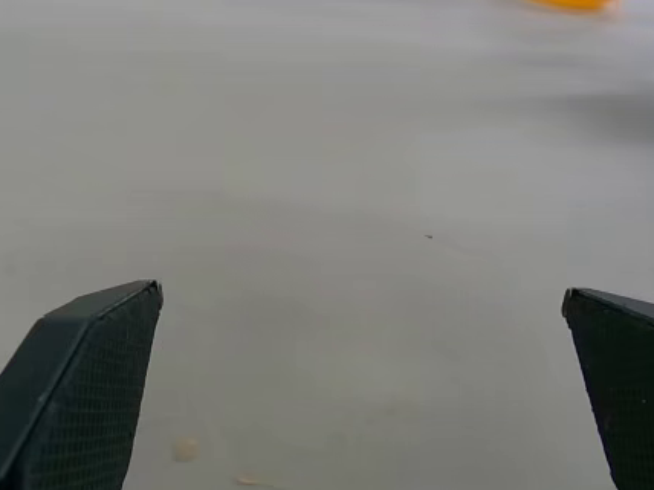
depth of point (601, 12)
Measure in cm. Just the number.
49.5
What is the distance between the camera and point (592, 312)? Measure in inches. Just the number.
3.7
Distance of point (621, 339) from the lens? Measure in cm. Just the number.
8.5
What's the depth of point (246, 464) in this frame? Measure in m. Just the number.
0.128
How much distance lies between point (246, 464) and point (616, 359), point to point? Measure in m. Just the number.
0.079
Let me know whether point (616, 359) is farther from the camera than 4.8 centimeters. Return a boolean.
True
